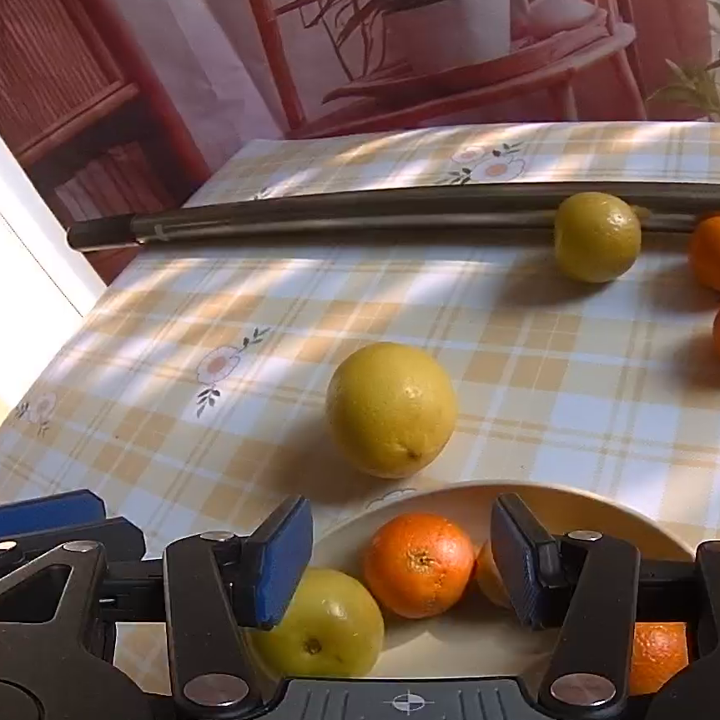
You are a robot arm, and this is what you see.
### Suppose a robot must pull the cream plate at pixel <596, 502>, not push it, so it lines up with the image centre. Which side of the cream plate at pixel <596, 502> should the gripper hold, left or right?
left

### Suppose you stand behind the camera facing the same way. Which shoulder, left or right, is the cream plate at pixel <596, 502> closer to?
right

